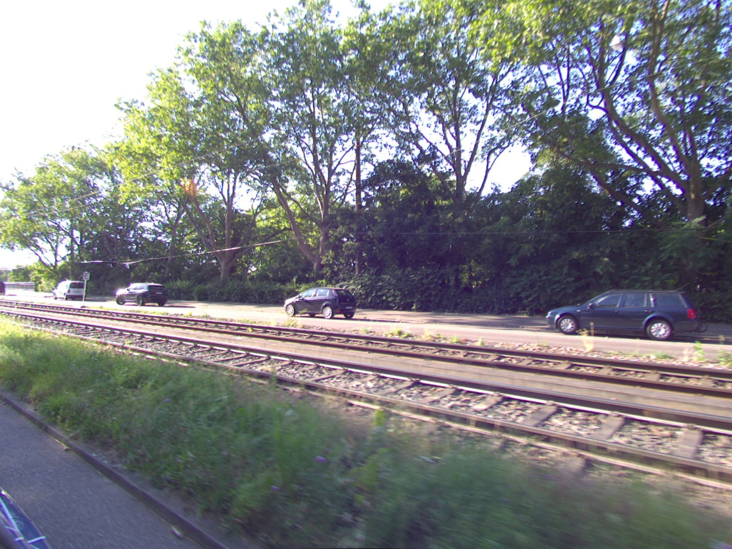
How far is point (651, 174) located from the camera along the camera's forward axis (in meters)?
21.1

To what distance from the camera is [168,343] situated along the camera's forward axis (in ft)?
36.2

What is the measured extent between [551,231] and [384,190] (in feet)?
33.5

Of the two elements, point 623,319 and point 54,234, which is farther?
point 54,234

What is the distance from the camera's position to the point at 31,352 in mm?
7093

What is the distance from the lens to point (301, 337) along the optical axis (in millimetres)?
12447

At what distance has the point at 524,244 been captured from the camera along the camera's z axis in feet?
69.8

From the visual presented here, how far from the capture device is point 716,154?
20220 millimetres

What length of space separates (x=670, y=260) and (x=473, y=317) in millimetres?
8251

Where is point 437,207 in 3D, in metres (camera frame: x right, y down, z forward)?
(3.94, -3.60, 25.34)

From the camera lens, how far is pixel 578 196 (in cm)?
2106

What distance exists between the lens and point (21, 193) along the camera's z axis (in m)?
55.9

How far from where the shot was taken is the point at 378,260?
27148 mm

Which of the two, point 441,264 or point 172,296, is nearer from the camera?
point 441,264

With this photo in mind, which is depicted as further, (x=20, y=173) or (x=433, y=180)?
(x=20, y=173)

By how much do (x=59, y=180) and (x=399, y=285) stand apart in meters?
44.5

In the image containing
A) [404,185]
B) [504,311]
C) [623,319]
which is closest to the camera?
[623,319]

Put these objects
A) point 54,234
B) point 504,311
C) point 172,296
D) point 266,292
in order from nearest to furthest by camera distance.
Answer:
point 504,311
point 266,292
point 172,296
point 54,234

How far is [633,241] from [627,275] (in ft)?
7.56

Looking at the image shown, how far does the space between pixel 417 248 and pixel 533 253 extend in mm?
6543

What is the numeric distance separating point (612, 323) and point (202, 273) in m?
34.2

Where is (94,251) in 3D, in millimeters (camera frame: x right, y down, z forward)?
(-31895, -2566, 53262)

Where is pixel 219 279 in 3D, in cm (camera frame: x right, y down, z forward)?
(-1217, 39, 3788)
